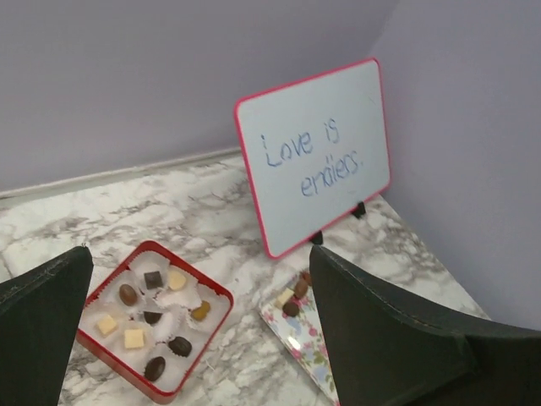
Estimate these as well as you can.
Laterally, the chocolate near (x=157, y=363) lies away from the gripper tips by 8 centimetres to the left.
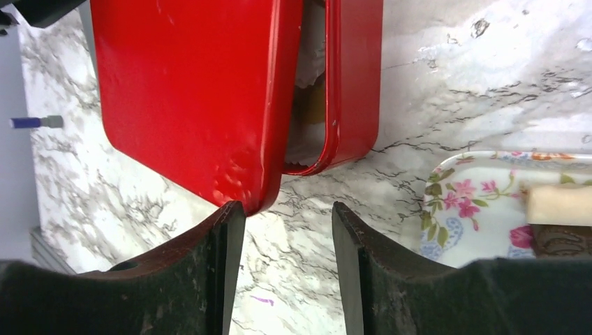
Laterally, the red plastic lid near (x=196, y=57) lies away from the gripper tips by 5 centimetres to the left.
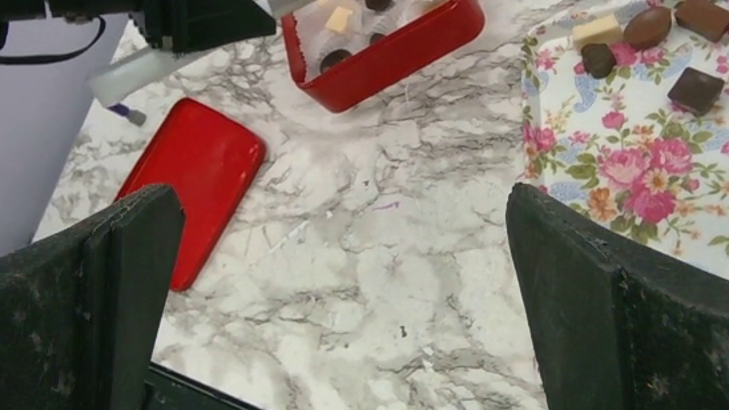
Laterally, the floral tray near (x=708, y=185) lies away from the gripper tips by 24 centimetres to the right.
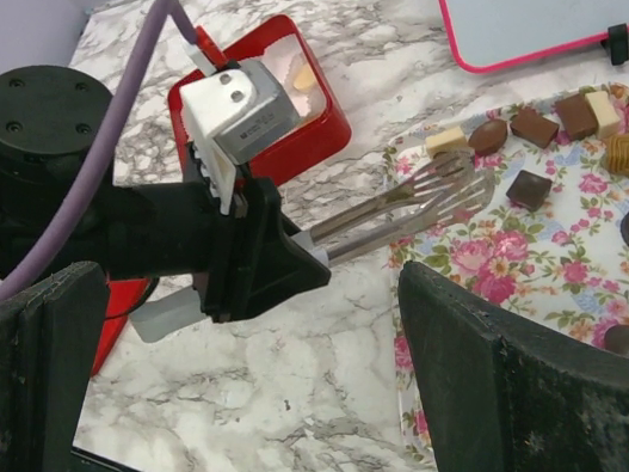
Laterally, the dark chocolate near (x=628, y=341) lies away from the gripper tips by 25 centimetres to the right.
